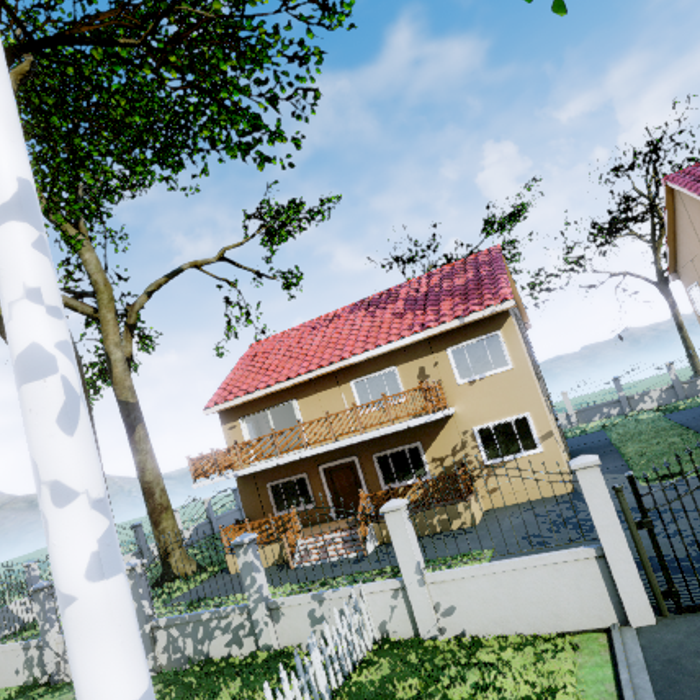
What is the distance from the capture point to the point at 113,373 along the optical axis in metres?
22.2

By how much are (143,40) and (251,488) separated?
59.1ft

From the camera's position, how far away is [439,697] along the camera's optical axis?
7272mm

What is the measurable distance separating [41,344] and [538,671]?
8.07m

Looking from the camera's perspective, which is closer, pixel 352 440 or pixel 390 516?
pixel 390 516

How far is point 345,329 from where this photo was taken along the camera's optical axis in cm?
2300

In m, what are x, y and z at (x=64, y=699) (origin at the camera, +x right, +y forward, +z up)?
(-6.33, 11.06, -7.73)

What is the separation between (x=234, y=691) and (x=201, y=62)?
1096 cm

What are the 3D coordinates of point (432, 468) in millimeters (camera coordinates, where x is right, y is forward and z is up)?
(2996, 19593, -4444)

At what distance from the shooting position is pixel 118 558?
1909 mm

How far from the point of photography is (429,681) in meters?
7.71

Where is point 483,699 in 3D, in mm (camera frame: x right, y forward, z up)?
(1765, 7068, -4704)

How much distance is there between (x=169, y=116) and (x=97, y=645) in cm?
2435

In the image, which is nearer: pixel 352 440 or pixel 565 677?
pixel 565 677

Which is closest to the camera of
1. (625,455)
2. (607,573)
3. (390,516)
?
(607,573)

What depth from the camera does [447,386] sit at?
19505 mm

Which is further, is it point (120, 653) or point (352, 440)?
point (352, 440)

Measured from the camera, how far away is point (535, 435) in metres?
18.3

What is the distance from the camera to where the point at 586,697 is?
264 inches

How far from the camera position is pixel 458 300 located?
19998 millimetres

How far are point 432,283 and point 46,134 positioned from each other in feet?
50.7

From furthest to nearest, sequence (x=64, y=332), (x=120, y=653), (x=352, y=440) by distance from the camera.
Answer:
1. (x=352, y=440)
2. (x=64, y=332)
3. (x=120, y=653)

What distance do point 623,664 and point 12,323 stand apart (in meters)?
8.24
